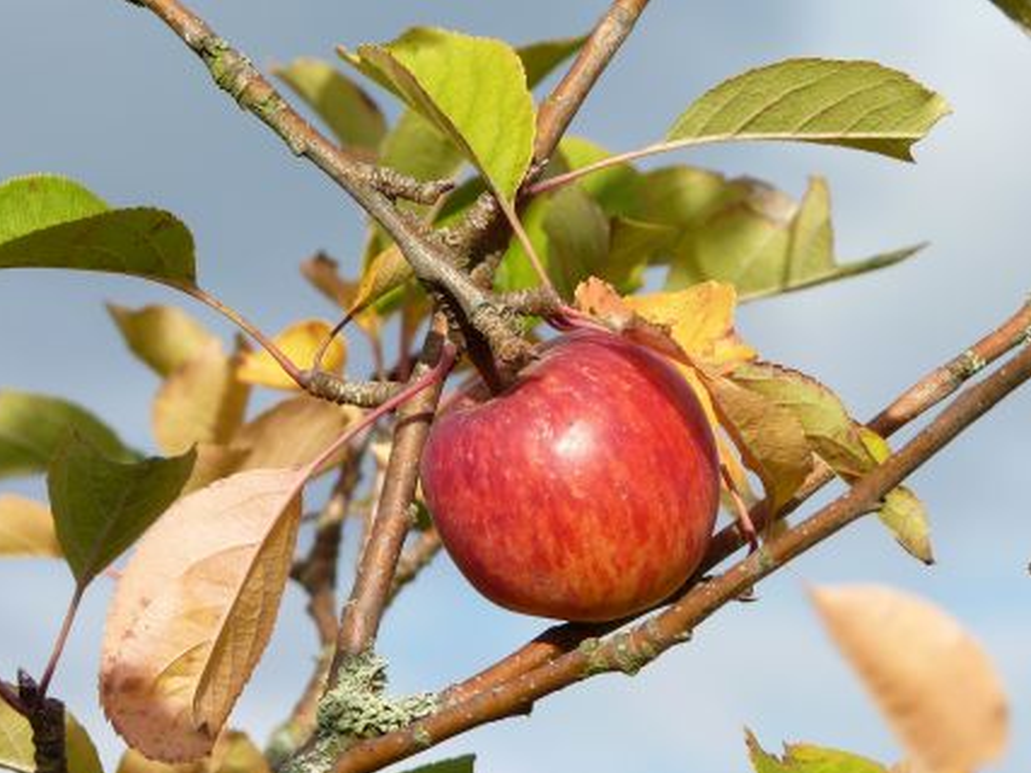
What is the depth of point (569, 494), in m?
1.03
